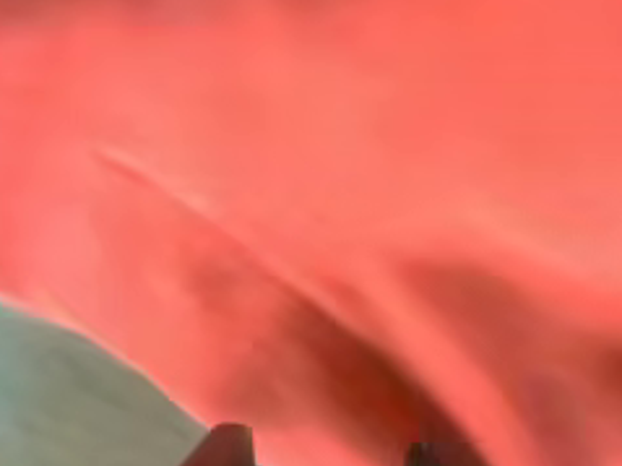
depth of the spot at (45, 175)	16 cm.
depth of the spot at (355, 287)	16 cm.
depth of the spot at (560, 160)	14 cm.
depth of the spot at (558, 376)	16 cm.
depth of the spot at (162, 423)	20 cm.
